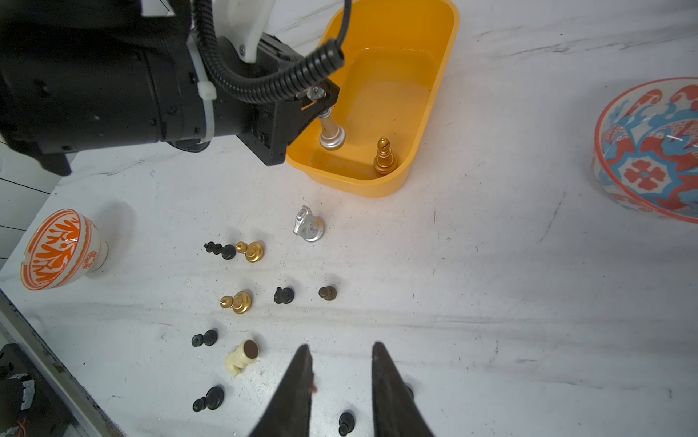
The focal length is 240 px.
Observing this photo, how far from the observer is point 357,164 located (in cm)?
32.5

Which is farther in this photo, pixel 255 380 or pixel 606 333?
pixel 255 380

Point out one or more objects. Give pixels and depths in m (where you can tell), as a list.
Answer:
- round red-and-blue patterned bowl (650, 152)
- orange-and-white patterned cup (60, 250): 0.361 m
- silver knight (309, 225): 0.285 m

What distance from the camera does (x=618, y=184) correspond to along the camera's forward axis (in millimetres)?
199

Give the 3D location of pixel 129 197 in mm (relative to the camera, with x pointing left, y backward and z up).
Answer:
(370, -431, 34)

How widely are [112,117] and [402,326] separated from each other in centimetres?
27.0

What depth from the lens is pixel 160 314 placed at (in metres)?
0.34

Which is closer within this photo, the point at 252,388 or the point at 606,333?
the point at 606,333

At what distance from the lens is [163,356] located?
0.32m

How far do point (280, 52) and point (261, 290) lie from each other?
0.25 meters

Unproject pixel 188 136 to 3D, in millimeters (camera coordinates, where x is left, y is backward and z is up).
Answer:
(94, -153, 48)

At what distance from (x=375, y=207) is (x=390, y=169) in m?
0.05

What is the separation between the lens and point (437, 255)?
0.878 ft

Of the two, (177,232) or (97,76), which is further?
(177,232)

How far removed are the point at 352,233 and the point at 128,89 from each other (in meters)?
0.23

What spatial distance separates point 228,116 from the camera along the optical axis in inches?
6.33

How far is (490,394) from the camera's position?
0.22m

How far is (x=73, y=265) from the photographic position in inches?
13.46
